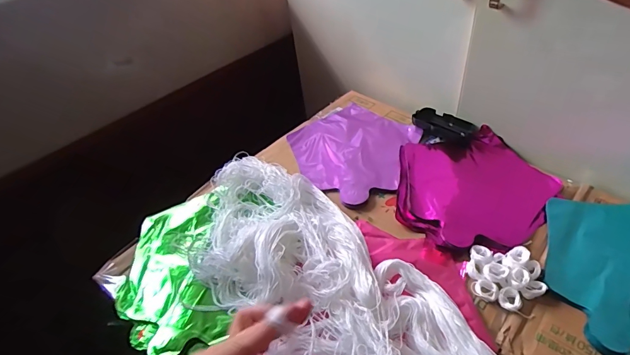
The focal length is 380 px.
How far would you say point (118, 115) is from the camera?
95.7 cm

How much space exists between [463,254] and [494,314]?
84 millimetres

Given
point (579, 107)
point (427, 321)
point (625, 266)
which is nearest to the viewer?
point (427, 321)

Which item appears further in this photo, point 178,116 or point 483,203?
point 178,116

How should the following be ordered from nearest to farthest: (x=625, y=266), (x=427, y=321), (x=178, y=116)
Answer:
(x=427, y=321) → (x=625, y=266) → (x=178, y=116)

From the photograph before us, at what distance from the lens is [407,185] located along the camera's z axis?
1.960 ft

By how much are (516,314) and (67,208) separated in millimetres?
818

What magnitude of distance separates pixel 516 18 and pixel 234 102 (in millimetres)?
821

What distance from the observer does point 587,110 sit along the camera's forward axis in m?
0.595

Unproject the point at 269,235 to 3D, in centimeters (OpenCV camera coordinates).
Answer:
(-5.5, 7.2, 47.9)

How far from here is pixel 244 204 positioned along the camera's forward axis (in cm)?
59.1

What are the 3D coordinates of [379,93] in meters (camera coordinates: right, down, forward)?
(0.148, -0.190, 0.858)

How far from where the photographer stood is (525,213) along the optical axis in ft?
1.782

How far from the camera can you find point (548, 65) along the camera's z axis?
608 mm

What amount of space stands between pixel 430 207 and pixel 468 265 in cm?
10.9

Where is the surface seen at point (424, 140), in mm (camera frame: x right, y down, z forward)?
(204, -68, 693)

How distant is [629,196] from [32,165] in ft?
3.603

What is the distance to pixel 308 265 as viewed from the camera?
472mm

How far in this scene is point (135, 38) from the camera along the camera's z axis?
84.2 cm

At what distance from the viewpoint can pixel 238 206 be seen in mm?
584

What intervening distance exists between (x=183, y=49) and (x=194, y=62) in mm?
60

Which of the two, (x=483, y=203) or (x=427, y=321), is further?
(x=483, y=203)

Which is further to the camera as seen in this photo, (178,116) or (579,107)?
(178,116)
